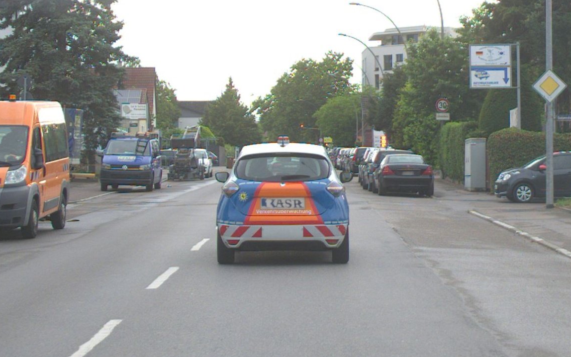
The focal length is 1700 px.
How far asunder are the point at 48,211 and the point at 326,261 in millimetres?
9692

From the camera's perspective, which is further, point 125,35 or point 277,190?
point 125,35

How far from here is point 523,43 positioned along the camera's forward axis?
51.9 meters

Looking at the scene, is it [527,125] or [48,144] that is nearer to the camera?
[48,144]

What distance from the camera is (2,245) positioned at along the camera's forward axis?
2693 centimetres

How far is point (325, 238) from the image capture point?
21005 millimetres

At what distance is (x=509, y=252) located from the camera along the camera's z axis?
24.4m

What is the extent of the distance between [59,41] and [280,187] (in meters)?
52.6

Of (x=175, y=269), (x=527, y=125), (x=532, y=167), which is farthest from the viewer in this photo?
(x=527, y=125)

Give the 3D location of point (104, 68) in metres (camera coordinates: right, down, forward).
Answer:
(-7.71, -4.67, 72.92)

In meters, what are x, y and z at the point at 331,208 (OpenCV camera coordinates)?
(0.63, 0.41, 23.31)

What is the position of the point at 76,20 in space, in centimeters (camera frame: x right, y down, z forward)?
(-887, -668, 7263)

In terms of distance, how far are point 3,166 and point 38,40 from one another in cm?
4317

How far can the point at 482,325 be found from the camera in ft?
47.3

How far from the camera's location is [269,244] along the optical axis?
2094 centimetres

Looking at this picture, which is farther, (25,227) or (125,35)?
(125,35)

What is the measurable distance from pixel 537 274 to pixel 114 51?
55256 millimetres

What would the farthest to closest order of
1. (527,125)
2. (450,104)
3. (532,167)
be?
(450,104), (527,125), (532,167)

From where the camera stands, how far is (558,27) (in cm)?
5261

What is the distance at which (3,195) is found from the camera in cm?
2940

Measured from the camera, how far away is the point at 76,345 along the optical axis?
43.9 ft

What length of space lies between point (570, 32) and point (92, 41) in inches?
1082

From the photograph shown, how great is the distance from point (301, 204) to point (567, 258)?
14.0 feet
